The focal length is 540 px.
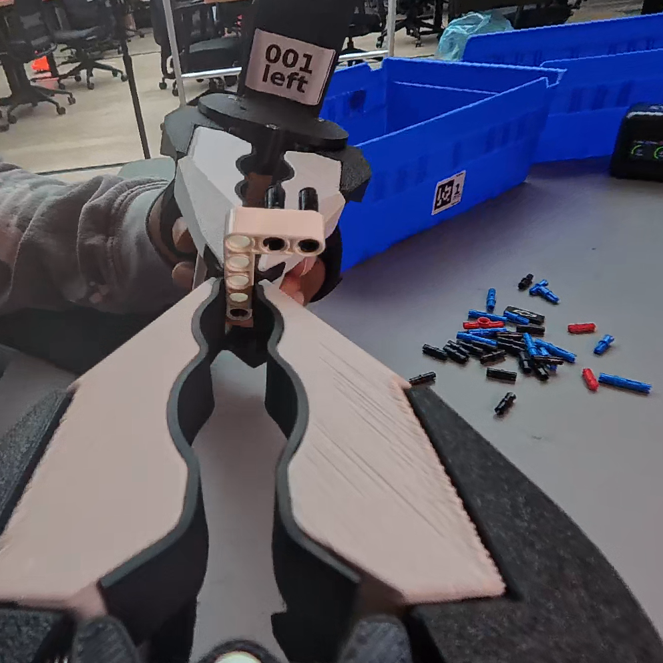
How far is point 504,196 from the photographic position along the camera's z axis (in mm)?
556

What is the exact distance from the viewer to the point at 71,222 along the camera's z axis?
34.0 cm

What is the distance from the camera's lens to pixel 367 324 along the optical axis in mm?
383

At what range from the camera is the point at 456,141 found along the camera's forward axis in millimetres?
457

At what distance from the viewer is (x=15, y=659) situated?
0.170ft

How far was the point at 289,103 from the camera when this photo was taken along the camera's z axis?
0.28 meters

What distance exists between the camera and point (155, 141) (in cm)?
333.5

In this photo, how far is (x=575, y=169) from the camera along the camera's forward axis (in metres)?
0.61
